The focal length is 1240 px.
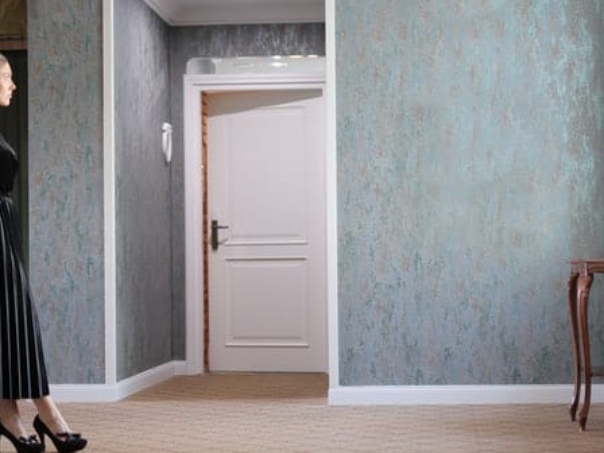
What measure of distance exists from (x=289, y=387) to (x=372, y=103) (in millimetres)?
2038

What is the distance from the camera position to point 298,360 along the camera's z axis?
29.5 ft

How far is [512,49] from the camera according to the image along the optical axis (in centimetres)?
685

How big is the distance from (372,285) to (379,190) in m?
0.53

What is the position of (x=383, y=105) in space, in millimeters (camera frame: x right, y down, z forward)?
(454, -671, 6888)

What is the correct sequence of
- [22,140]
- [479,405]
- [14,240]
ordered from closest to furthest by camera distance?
[14,240] → [479,405] → [22,140]

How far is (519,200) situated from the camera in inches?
269

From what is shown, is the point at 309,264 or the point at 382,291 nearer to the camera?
the point at 382,291

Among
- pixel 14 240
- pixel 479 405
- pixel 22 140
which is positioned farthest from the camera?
pixel 22 140

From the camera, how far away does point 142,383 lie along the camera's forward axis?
789cm

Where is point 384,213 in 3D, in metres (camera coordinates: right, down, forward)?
(0.46, -0.07, 6.89)

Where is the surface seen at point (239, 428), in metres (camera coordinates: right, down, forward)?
(-0.30, 0.95, 5.86)

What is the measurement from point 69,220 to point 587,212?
297 cm

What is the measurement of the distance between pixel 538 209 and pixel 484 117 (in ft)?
1.93

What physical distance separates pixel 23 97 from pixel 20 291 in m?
3.40

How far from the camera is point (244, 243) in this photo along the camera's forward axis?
9.08 meters

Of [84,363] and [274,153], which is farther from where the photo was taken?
[274,153]

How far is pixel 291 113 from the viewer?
29.7 feet

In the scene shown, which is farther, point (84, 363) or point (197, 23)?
point (197, 23)

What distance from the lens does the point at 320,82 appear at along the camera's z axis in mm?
8899

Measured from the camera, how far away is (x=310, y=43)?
894 centimetres

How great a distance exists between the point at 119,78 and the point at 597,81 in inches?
110

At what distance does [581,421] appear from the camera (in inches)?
221
